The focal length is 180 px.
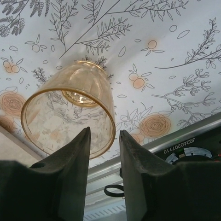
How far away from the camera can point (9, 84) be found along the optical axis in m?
0.21

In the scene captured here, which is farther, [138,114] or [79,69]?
[138,114]

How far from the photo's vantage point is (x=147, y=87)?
7.88 inches

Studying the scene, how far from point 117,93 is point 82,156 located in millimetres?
122

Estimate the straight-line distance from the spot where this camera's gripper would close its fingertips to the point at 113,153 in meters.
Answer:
0.12

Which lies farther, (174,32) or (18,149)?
(18,149)

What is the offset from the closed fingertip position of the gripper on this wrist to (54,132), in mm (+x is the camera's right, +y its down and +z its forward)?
(-52, 4, 35)

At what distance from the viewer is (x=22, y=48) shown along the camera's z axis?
0.598ft

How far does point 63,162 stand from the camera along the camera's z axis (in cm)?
7.8

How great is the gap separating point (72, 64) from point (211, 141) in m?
0.19

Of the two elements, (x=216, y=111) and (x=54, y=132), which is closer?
(x=54, y=132)

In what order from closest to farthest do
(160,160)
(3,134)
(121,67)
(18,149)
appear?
1. (160,160)
2. (121,67)
3. (3,134)
4. (18,149)

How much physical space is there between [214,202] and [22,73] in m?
0.21

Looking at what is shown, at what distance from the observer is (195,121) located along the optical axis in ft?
0.73

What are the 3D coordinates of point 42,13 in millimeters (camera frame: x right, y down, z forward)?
(-62, -89, 162)

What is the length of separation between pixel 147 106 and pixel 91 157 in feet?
0.32

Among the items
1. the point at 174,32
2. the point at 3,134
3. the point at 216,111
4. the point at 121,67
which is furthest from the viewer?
the point at 3,134

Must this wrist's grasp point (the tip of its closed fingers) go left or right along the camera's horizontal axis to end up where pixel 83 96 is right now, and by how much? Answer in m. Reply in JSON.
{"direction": "left", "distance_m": 0.026}

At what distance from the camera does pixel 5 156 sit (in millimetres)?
281

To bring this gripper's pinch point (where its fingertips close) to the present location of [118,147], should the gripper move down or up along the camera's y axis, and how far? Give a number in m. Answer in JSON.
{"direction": "down", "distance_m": 0.035}

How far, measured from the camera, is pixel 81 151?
0.10m

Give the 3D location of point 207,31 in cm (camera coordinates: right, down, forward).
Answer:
(8.8, -7.2, 16.4)

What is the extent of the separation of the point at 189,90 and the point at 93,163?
17.6 cm

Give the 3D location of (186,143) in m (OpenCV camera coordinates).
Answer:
(0.102, 0.044, 0.244)

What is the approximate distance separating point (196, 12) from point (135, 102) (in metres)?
0.10

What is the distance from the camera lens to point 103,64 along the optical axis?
0.19 meters

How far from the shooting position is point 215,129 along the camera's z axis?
229 millimetres
